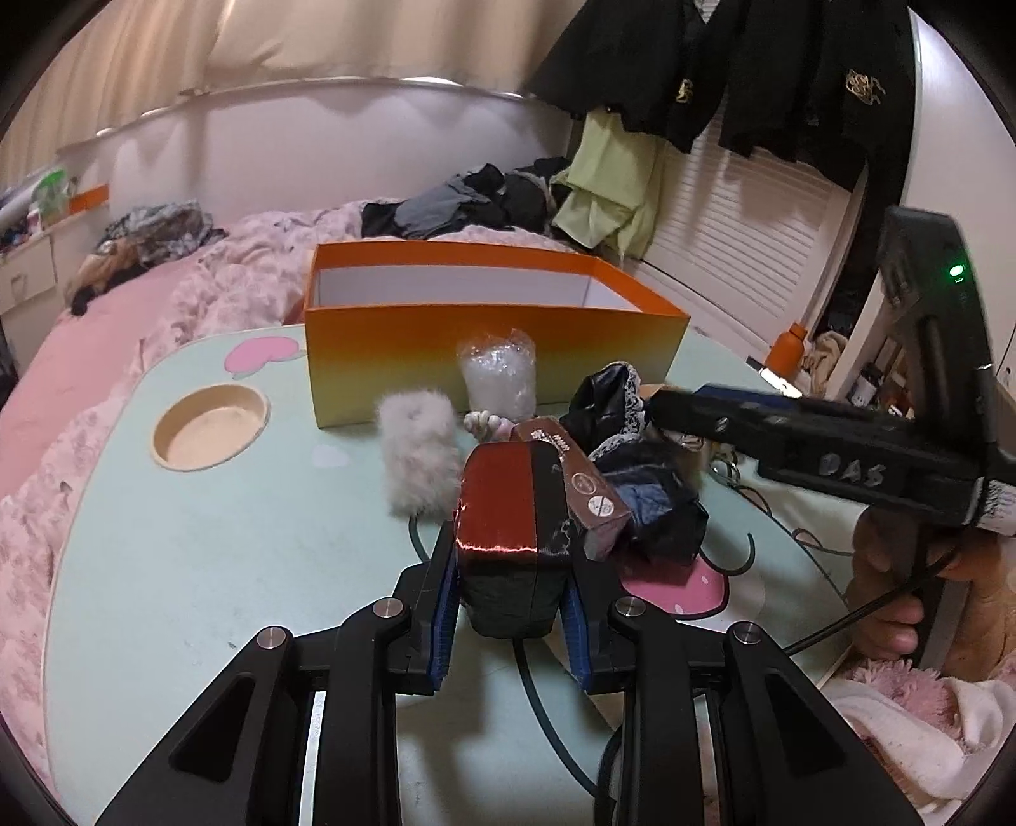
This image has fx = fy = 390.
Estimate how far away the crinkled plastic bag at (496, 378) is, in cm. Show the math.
Real size ≈ 3.5 cm
Edge pixels: (465, 386), (536, 370)
Size in pixels = √((536 − 465)² + (386 − 370)²) = 73 px
Distance from the camera = focal length × real size / size in pixels = 390 × 3.5 / 73 = 18.7 cm
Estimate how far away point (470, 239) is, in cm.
73.5
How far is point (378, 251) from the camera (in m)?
0.253
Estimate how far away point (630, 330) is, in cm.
22.3
